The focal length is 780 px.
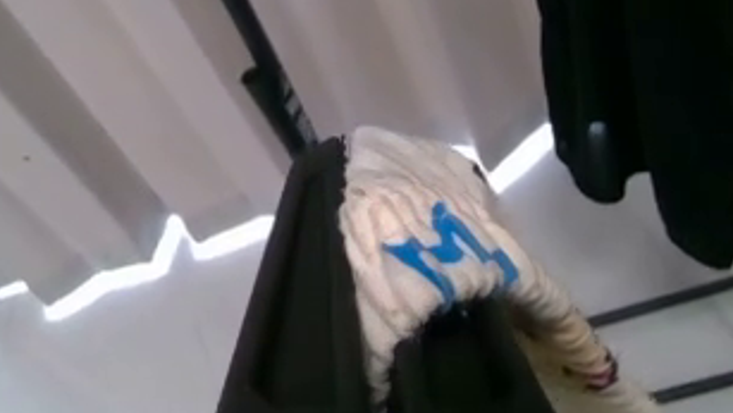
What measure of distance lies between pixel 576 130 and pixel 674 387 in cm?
52.9

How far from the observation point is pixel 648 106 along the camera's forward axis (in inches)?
28.72

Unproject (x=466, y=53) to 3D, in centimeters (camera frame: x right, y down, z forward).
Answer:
(16.9, -26.4, 137.0)

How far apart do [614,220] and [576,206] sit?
2.67 inches

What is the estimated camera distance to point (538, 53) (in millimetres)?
1394

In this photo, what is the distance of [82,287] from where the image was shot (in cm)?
157.8

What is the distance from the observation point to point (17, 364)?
59.75 inches

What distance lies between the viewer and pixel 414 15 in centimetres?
129.1

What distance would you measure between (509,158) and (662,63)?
2.618 ft

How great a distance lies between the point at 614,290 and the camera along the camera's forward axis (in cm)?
127.6

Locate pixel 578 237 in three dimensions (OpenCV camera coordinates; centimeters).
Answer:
(34.9, 5.2, 134.6)

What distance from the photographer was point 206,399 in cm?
136.5

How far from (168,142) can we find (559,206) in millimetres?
717

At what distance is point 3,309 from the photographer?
1.602 meters

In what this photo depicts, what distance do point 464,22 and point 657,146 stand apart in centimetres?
62.3

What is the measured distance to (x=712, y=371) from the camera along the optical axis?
1166 mm

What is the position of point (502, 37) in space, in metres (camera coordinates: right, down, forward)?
(0.229, -0.291, 1.361)

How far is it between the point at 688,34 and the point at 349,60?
0.784 m
